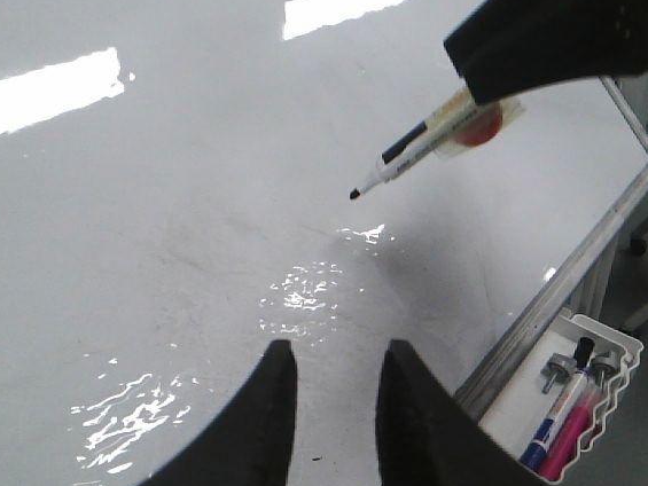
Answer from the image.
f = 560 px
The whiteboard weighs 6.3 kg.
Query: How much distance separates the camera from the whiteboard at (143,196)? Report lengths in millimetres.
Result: roughly 284 millimetres
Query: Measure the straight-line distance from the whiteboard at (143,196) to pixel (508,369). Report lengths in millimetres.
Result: roughly 254 millimetres
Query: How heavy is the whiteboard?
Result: 6.3 kg
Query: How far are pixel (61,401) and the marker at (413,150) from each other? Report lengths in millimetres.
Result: roughly 196 millimetres
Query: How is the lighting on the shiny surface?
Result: Bright light reflects off it, leaving white glare patches.
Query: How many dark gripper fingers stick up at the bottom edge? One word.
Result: Two
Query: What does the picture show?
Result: A dark gripper in front of a glossy whiteboard, with a marker held near its surface and a white tray of pens at the lower right.
